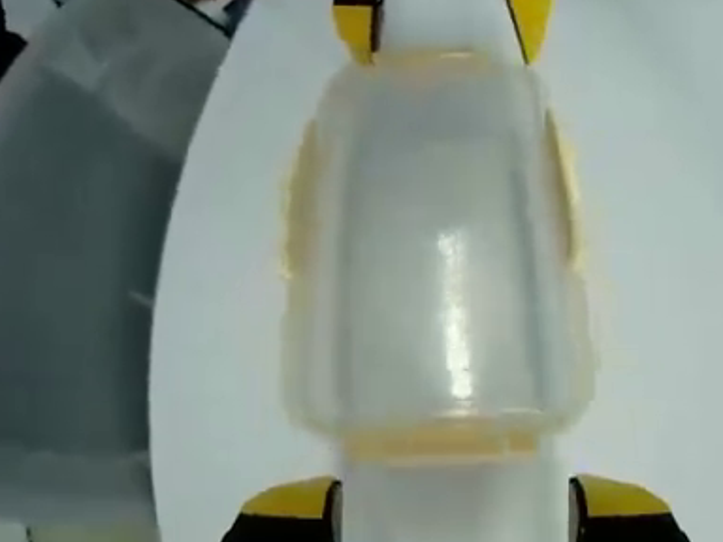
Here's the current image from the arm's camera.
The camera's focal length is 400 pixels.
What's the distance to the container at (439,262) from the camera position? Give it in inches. 8.2 in.
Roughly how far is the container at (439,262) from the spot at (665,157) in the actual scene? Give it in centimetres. 18.1 cm.
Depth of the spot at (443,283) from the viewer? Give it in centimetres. 20.2 cm.
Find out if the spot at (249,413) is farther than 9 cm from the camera Yes.
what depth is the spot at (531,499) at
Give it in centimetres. 15.8 cm.
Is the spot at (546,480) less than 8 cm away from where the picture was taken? No.
